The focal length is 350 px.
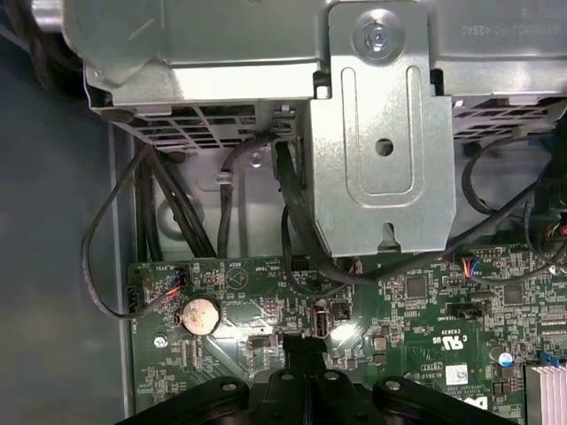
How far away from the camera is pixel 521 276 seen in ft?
0.67

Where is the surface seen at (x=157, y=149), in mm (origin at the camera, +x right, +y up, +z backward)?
(-69, 38, -194)

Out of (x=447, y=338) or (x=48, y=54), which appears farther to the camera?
(x=447, y=338)

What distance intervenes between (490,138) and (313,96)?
14.0 cm

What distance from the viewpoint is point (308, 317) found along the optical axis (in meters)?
0.20

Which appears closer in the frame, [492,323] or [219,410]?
[219,410]

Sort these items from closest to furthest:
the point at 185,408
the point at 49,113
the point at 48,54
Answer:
1. the point at 185,408
2. the point at 48,54
3. the point at 49,113

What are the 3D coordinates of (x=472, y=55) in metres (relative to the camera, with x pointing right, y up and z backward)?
(0.066, 0.056, -0.120)

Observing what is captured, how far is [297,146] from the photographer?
137 mm

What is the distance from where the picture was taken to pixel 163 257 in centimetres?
21.4

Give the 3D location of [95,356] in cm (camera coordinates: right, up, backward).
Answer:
(-8.7, -6.4, -16.1)

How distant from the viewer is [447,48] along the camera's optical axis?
11.9cm

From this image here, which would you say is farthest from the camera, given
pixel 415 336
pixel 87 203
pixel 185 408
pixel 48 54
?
pixel 415 336

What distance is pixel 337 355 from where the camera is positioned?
0.660 ft

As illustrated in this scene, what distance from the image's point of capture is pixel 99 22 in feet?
0.22

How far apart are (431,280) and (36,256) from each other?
19.3cm

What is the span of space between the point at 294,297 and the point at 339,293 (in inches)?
1.02

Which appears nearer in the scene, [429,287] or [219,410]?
[219,410]

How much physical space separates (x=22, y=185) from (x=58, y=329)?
0.06m

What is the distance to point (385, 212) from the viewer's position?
4.61 inches

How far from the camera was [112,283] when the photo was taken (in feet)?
0.59

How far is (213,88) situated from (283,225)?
0.339 ft

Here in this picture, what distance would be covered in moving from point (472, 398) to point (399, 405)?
0.462 feet
